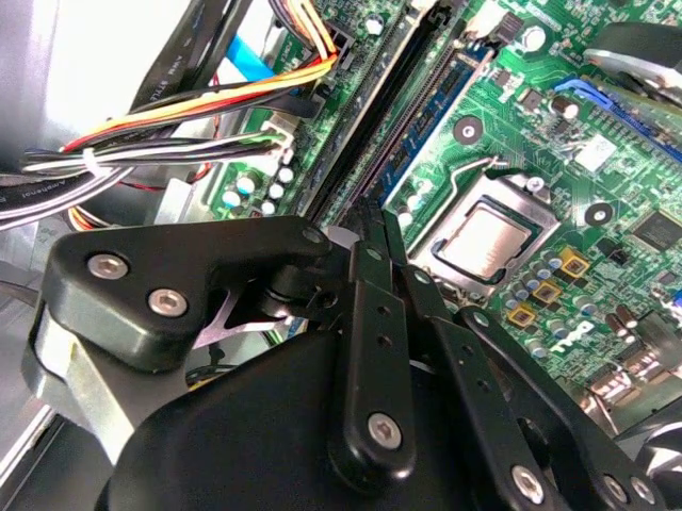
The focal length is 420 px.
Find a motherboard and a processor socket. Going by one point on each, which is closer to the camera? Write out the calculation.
Motherboard: at (513, 127), depth ≈ 17.1 cm
Processor socket: at (486, 231), depth ≈ 19.1 cm
Comparison: 17.1 < 19.1
Closer: motherboard
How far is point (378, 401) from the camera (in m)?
0.071
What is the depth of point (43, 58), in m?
0.181
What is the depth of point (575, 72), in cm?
15.9
